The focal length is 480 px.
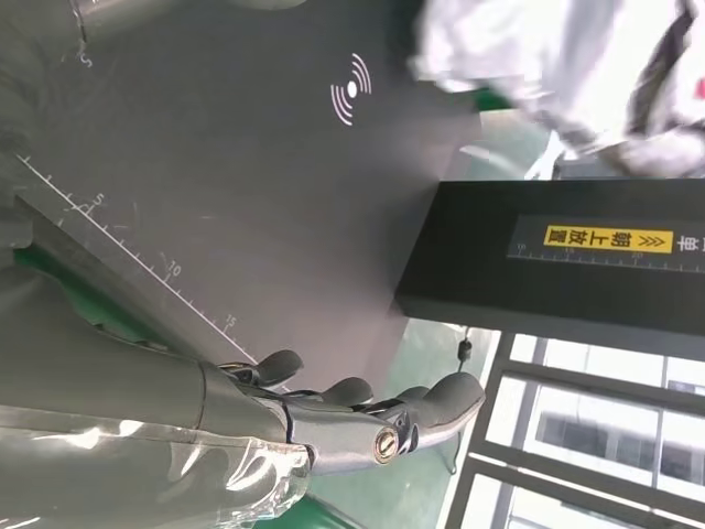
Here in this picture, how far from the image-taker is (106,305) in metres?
0.18

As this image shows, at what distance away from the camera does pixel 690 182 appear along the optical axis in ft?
1.06

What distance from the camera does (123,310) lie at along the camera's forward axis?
0.611 ft

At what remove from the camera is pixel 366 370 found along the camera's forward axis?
1.113 feet

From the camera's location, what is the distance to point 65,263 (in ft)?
0.55

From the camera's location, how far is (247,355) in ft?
0.79
